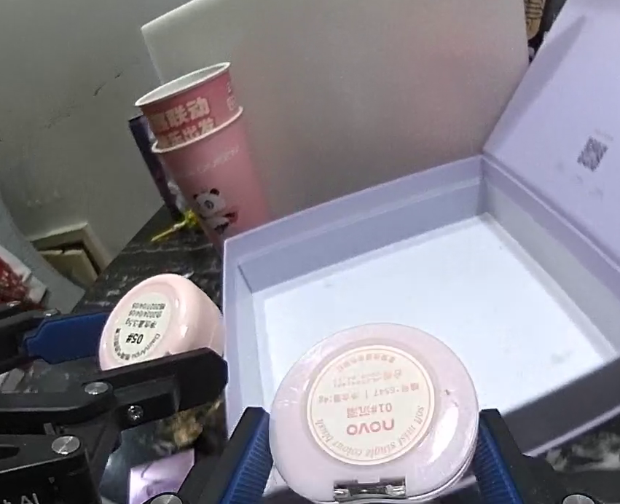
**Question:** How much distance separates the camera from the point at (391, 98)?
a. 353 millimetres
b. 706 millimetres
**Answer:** a

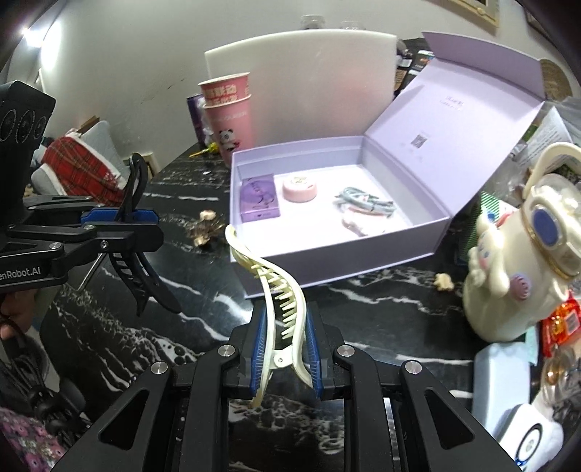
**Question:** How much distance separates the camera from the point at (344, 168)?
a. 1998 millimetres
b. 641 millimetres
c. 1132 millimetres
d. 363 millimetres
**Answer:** d

